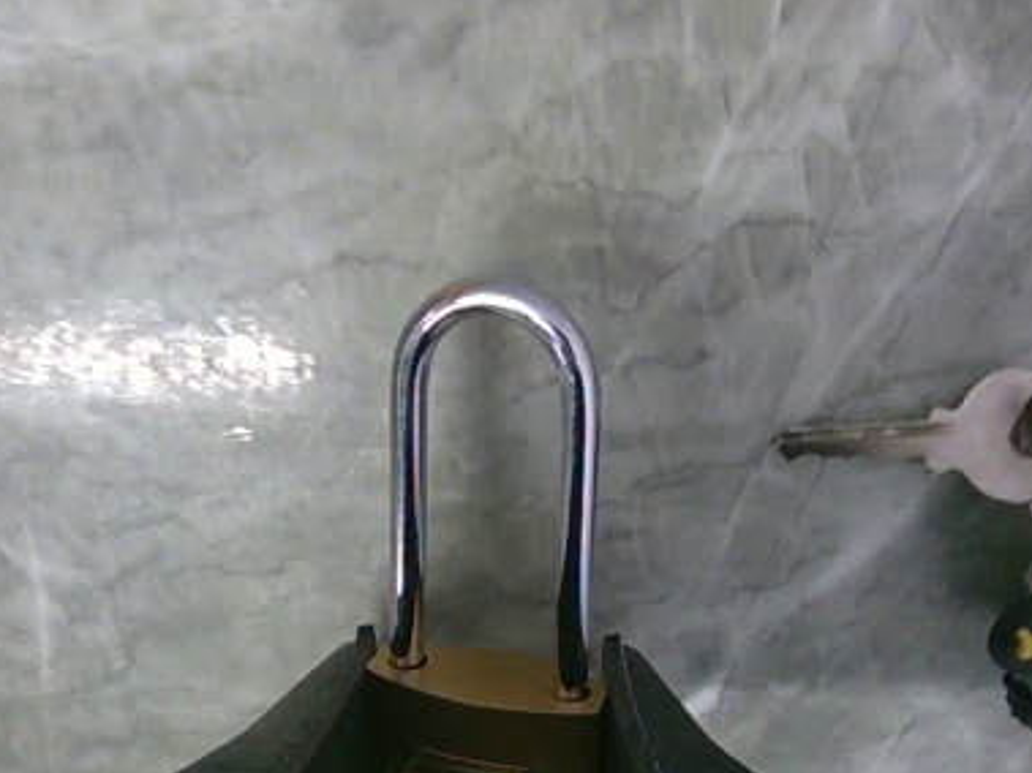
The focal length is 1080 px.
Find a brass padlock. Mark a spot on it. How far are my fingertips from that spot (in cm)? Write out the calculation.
Where the fingertips would meet: at (487, 666), depth ≈ 14.9 cm
Brass padlock: at (491, 736), depth ≈ 12.7 cm
Ahead = object depth - fingertip depth = 12.7 - 14.9 = -2.2 cm
Right of the fingertips ≈ 0.1 cm
Down from the fingertips ≈ 0.6 cm
Straight-line distance = √(ahead² + right² + down²) = √((-2.2)² + 0.1² + 0.6²) = 2.3 cm
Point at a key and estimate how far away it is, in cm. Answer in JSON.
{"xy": [1011, 458], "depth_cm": 12.8}
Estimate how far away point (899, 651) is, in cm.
14.9
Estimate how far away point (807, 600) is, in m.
0.146
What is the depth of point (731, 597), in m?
0.146
